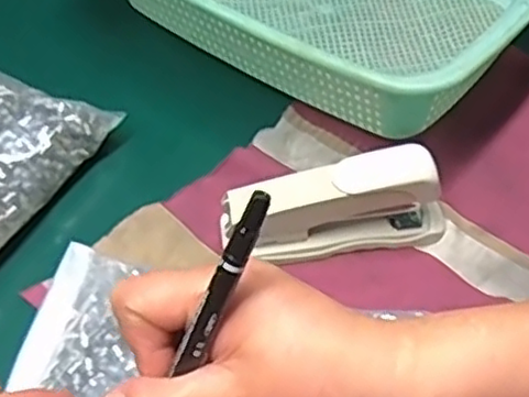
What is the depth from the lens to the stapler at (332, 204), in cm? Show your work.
Opposite edges: (220, 220), (440, 190)
Physical size across the view ≈ 12.0 cm
Size in pixels = √((440 - 220)² + (220 - 190)²) = 222 px
Focal length ≈ 720 px
Depth = focal length · physical size / size in pixels = 720 · 12.0 / 222 = 38.9 cm
